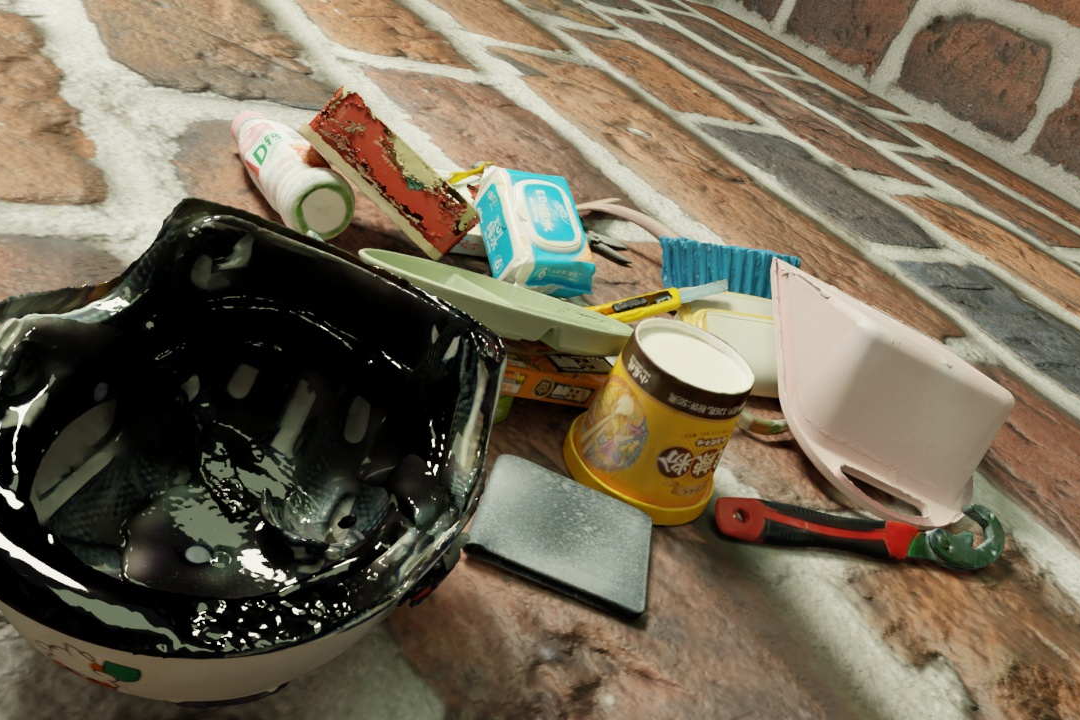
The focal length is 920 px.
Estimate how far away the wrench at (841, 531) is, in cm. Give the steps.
Edges: (717, 529), (1004, 538)
Actual span across the line of sight ≈ 22.5 cm
Span in pixels = sqrt((1004 - 717)^2 + (538 - 529)^2) = 287 px
Depth = focal length * actual span / span in pixels = 920 * 22.5 / 287 = 72.1 cm
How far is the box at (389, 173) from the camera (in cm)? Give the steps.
Edges: (323, 107), (460, 241)
Actual span across the line of sight ≈ 17.5 cm
Span in pixels = sqrt((460 - 323)^2 + (241 - 107)^2) = 192 px
Depth = focal length * actual span / span in pixels = 920 * 17.5 / 192 = 83.9 cm
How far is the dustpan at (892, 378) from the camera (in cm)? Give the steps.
Edges: (771, 276), (1014, 405)
Actual span across the line of sight ≈ 25.9 cm
Span in pixels = sqrt((1014 - 771)^2 + (405 - 276)^2) = 275 px
Depth = focal length * actual span / span in pixels = 920 * 25.9 / 275 = 86.6 cm
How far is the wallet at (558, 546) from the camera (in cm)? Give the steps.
Edges: (479, 501), (649, 573)
Actual span across the line of sight ≈ 12.1 cm
Span in pixels = sqrt((649 - 479)^2 + (573 - 501)^2) = 185 px
Depth = focal length * actual span / span in pixels = 920 * 12.1 / 185 = 60.2 cm
